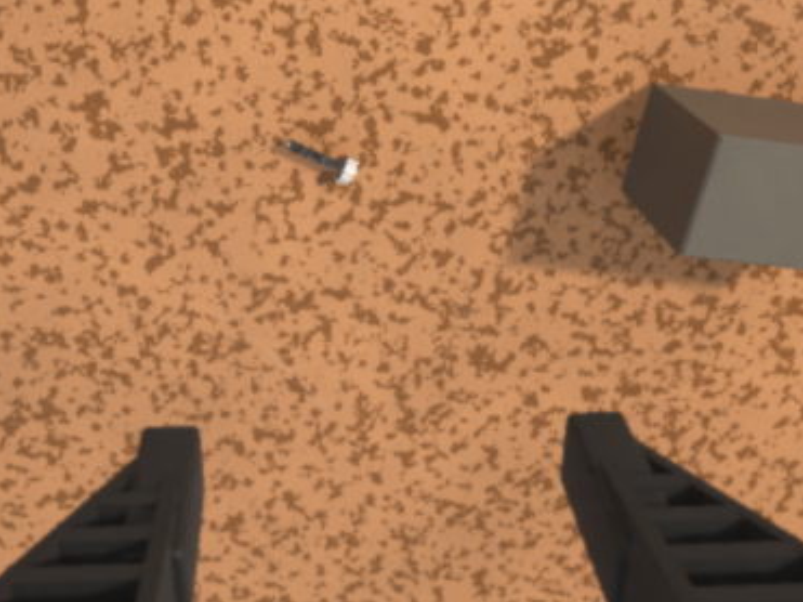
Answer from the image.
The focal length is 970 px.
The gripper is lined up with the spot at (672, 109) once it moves 80 millimeters to the right and 2 millimeters up.
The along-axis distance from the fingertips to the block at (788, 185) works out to 92 millimeters.
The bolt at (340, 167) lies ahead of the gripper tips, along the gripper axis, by 122 millimeters.
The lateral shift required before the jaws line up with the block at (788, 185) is 98 millimeters to the right.
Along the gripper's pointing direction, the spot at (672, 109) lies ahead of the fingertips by 115 millimeters.
